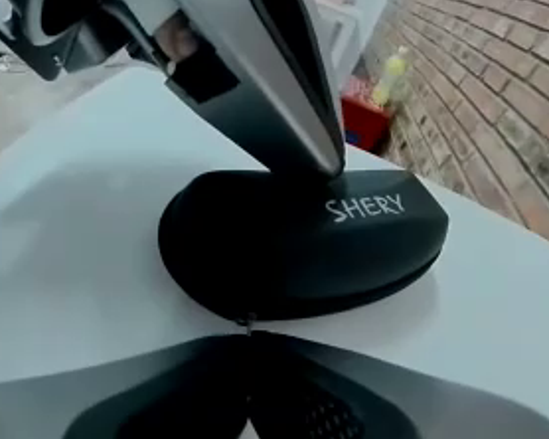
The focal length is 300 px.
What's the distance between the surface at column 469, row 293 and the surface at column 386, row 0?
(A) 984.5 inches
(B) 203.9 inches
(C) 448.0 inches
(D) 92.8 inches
(D)
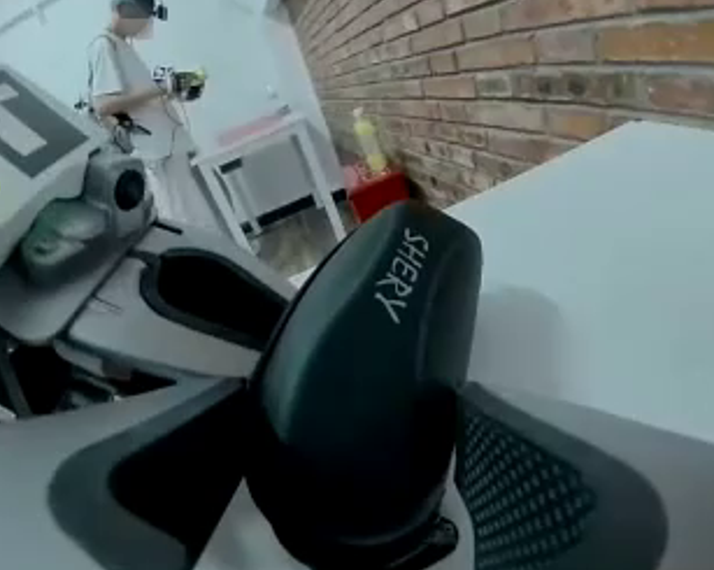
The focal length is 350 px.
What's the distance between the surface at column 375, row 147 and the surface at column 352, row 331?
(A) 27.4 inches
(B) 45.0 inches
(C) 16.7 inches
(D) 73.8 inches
(B)
